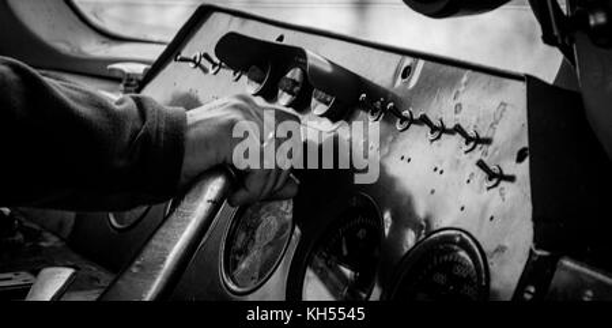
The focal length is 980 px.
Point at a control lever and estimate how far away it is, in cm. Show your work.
Location: (173, 242)
Edges: (127, 300), (230, 172)
Size in the image = sqrt((230 - 127)^2 + (300 - 172)^2) = 164 px
Physical size: about 15.9 cm
Distance from the camera = focal length * physical size / size in the image = 980 * 15.9 / 164 = 95.0 cm
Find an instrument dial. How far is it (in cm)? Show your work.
Location: (444, 270)
Edges: (396, 279), (486, 261)
Size in the image = sqrt((486 - 396)^2 + (279 - 261)^2) = 92 px
Physical size: about 9.6 cm
Distance from the camera = focal length * physical size / size in the image = 980 * 9.6 / 92 = 102.3 cm
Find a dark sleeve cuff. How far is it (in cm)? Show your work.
Location: (163, 147)
Edges: (161, 105), (163, 198)
Size in the image = sqrt((163 - 161)^2 + (198 - 105)^2) = 93 px
Physical size: about 10.1 cm
Distance from the camera = focal length * physical size / size in the image = 980 * 10.1 / 93 = 106.4 cm
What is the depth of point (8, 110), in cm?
98.4
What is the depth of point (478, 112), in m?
1.064
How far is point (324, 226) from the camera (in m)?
1.184
